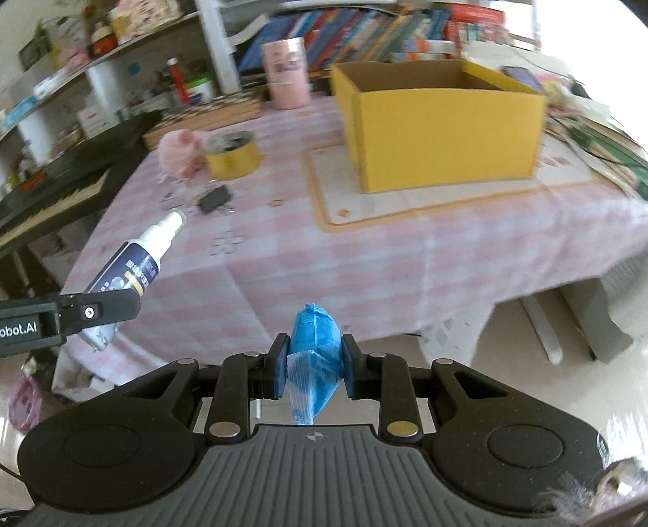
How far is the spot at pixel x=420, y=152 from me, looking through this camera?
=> Around 29.1 cm
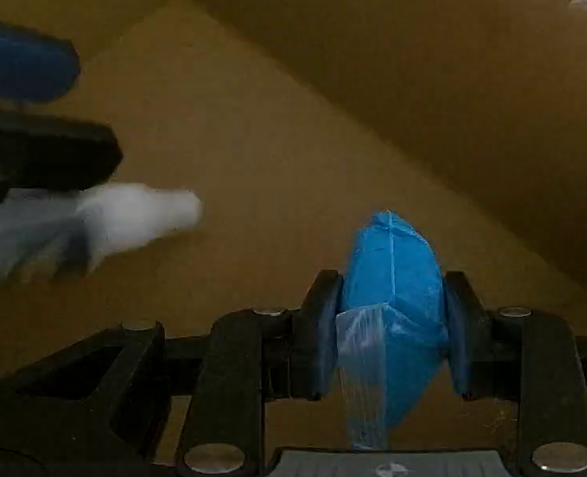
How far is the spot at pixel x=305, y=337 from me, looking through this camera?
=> Around 10.2 cm
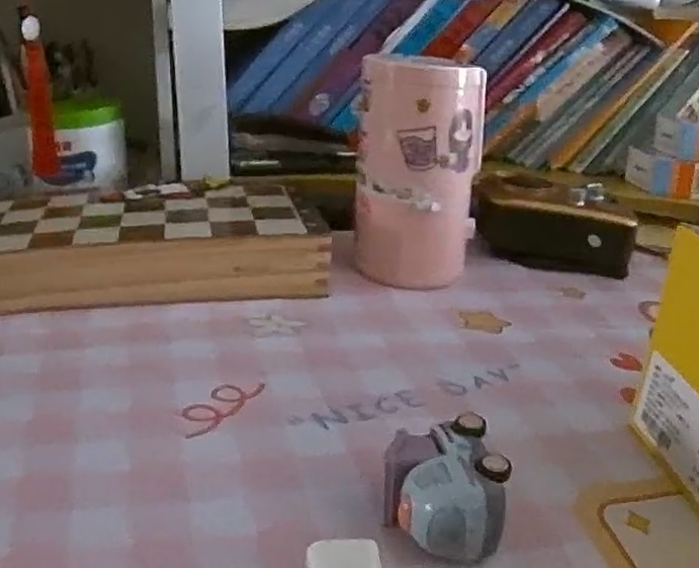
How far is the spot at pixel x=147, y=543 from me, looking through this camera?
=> Around 28.9 cm
